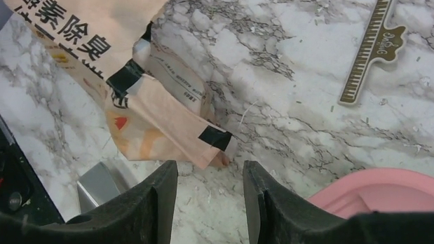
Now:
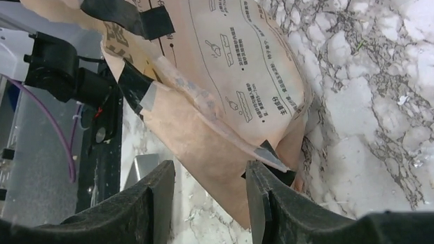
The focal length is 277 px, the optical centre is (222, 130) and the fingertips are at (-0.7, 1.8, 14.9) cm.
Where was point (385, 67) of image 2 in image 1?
[234, 17]
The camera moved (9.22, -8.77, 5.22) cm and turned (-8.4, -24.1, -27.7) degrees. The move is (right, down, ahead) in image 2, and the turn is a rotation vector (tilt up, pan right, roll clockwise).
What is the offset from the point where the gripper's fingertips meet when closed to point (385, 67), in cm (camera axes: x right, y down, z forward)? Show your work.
In image 1: (234, 17)
Lens distortion: small
Without the rotation = (234, 17) rotated by (8.4, 24.1, 27.7) degrees = (442, -1)
Disparity in y = -1 - 67 = -68 px
Pixels from centre = -1 - 130 = -131 px
Depth = (focal length · move down - pixels from centre · move ahead) / disparity = (277 · (-8.77) - (-131) · 5.22) / (-68) = (-2429.29 - (-683.82)) / (-68) = -1745.47 / (-68) = 25.7 cm
Right of the camera ≈ 15.3 cm
Down from the camera ≈ -5.9 cm
From the fingertips = (right, down, depth) - fingertips = (15.3, -5.9, 25.7) - (-0.7, 1.8, 14.9) = (16.0, -7.7, 10.8) cm
Would closing now pinch that exact spot? no
